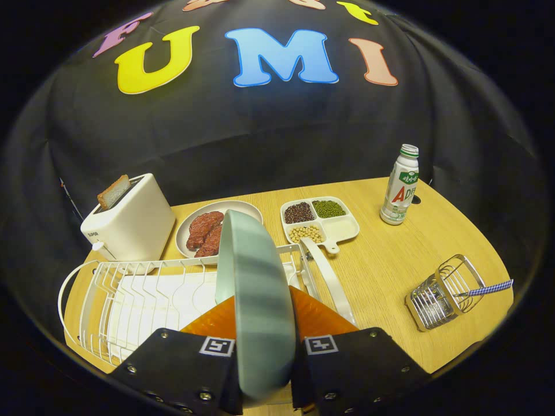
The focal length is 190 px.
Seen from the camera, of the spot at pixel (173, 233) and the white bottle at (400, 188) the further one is the spot at pixel (173, 233).
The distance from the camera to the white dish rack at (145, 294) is 9.8 inches.
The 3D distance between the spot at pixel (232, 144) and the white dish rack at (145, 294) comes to 20.8 inches.
